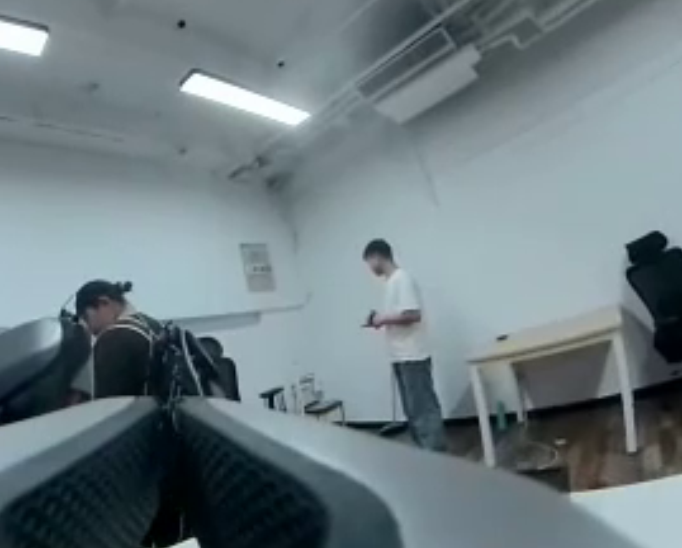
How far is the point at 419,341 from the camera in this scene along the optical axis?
2.989 m

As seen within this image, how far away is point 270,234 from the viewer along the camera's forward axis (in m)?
4.604

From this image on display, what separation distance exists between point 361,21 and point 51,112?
2.722m

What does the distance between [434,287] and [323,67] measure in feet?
7.504

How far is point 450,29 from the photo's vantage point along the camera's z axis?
2989mm

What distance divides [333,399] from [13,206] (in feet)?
12.759

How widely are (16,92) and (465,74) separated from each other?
3.717 m

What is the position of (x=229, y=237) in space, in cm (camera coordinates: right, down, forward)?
(-117.2, -38.5, 405.1)

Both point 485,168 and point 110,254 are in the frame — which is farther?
point 485,168

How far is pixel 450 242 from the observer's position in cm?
378.9

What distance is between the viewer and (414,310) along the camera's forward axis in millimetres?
2953

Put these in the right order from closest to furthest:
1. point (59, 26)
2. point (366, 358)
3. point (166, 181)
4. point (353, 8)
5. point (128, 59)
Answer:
point (59, 26) → point (128, 59) → point (353, 8) → point (166, 181) → point (366, 358)

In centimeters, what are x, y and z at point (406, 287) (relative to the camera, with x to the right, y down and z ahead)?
(47.9, 10.3, 302.6)

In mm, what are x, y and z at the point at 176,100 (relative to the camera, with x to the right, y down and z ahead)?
(-1353, -1541, 2938)

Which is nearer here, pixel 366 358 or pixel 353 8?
pixel 353 8

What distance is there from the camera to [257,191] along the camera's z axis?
4.597 meters

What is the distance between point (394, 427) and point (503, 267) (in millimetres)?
1758

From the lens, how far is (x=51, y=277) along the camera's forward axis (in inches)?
94.38

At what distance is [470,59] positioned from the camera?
2.995m

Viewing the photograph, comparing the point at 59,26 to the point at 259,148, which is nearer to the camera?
the point at 59,26

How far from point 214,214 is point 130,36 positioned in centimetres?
217.6

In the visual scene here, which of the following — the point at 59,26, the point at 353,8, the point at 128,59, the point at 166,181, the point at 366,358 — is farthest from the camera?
the point at 366,358

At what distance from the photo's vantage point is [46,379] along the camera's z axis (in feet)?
0.491
